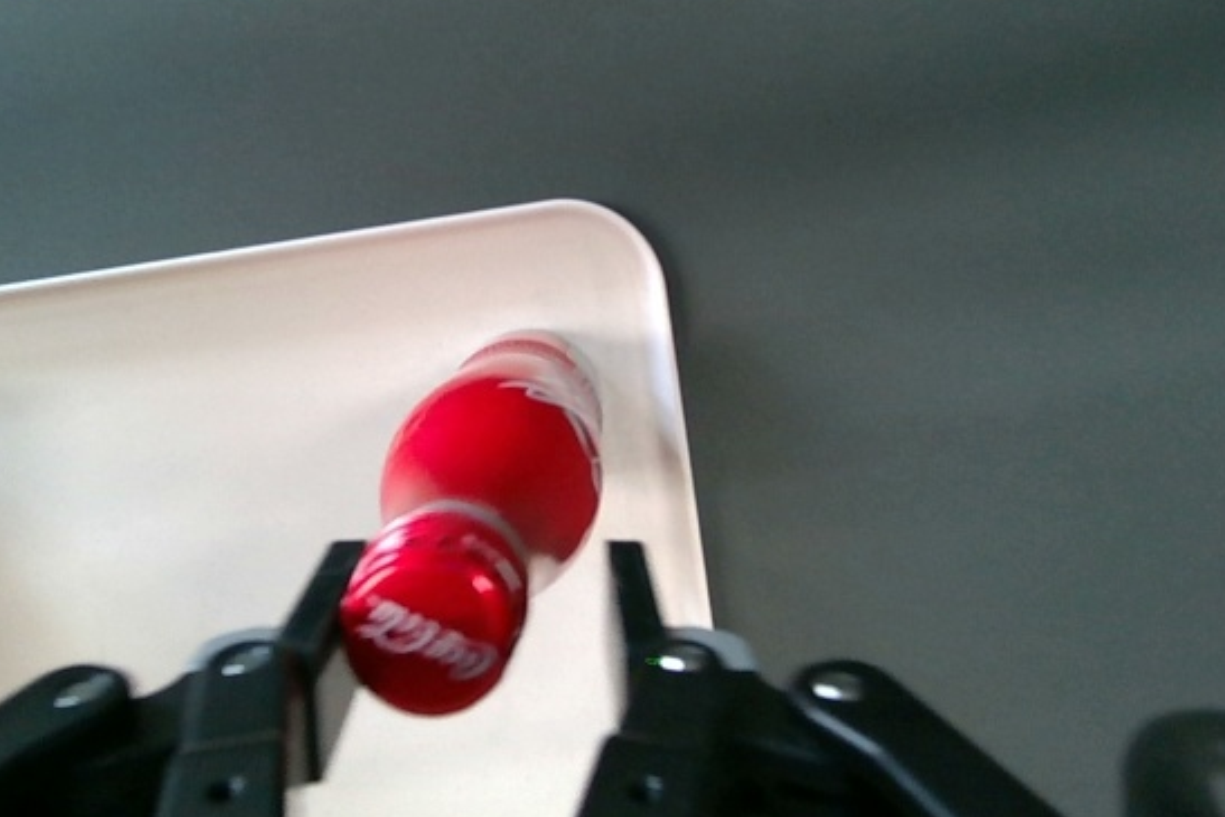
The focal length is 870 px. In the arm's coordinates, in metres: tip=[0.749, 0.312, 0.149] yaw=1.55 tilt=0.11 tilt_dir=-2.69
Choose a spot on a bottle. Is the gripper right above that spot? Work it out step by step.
Bottle: pixel (489, 468)
Where the gripper would land: (475, 586)
Gap right in the image ≈ 0.002 m
Gap up in the image ≈ 0.019 m
Image right, in the arm's axes = (cos(yaw), sin(yaw)) = (cos(1.55), sin(1.55)) = (0.021, 1.000)
Image up, in the arm's axes = (-sin(yaw), cos(yaw)) = (-1.000, 0.021)
Move = gap right · image right + gap up · image up = 0.002 · (0.021, 1.000) + 0.019 · (-1.000, 0.021) = (-0.019, 0.002) m
Goal = tip + move = (0.749, 0.312) + (-0.019, 0.002) = (0.730, 0.314) m
Length of the move = √((-0.019)² + 0.002²) = 0.019 m
Lined up (within 0.02 m)? 0.019 < 0.02, so yes
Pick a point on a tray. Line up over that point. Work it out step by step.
Tray: pixel (139, 424)
Where the gripper would land: (475, 586)
Gap right in the image ≈ -0.144 m
Gap up in the image ≈ 0.002 m
Image right, in the arm's axes = (cos(yaw), sin(yaw)) = (cos(1.55), sin(1.55)) = (0.021, 1.000)
Image up, in the arm's axes = (-sin(yaw), cos(yaw)) = (-1.000, 0.021)
Move = gap right · image right + gap up · image up = -0.144 · (0.021, 1.000) + 0.002 · (-1.000, 0.021) = (-0.005, -0.144) m
Goal = tip + move = (0.749, 0.312) + (-0.005, -0.144) = (0.744, 0.168) m
Length of the move = √((-0.005)² + (-0.144)²) = 0.144 m
Lined up to begin with (within 0.02 m)? 0.144 ≥ 0.02, so no
